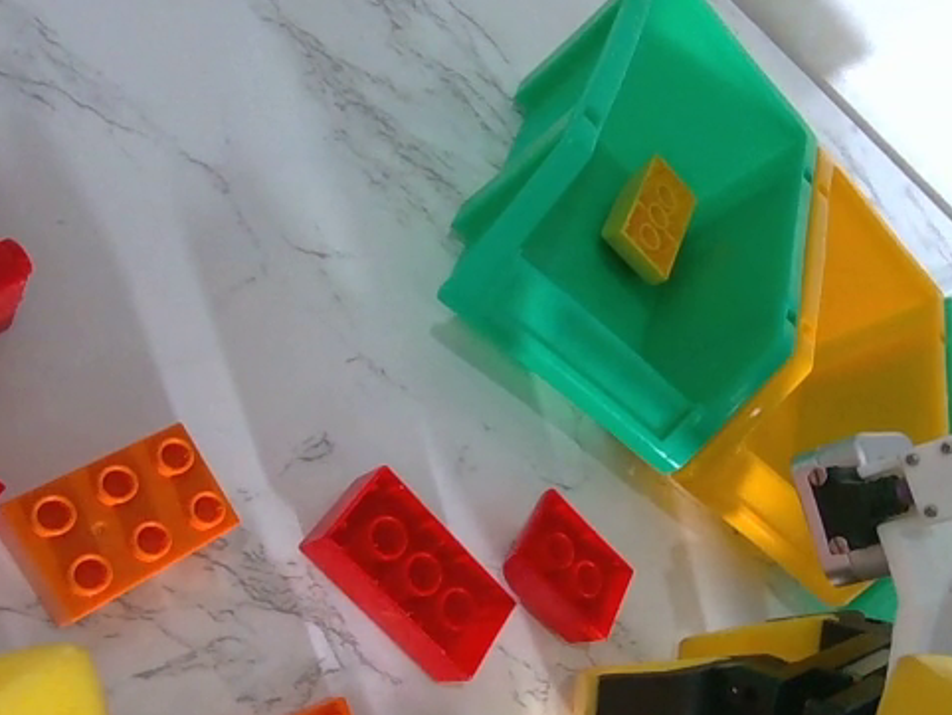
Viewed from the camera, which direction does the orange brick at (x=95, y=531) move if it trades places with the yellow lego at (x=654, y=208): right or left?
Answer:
right
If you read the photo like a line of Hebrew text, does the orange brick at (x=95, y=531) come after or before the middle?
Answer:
after
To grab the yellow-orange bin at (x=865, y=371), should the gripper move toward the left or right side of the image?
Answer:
right
